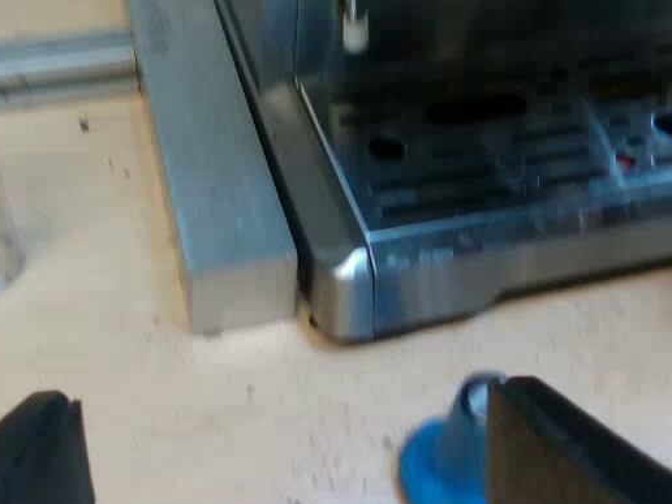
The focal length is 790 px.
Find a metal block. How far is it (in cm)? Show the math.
Pixel: (210, 184)
Edges: (156, 136), (252, 117)
Apparent size = sqrt((252 - 156)^2 + (136 - 117)^2) = 98 px
Real size ≈ 5.0 cm
Distance from the camera = focal length * real size / apparent size = 790 * 5.0 / 98 = 40.3 cm
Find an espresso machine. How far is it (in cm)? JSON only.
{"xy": [464, 158], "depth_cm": 38.2}
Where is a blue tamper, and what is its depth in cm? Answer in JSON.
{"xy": [448, 473], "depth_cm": 31.5}
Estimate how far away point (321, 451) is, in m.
0.346
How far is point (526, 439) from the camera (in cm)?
10.3
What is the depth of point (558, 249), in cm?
36.5
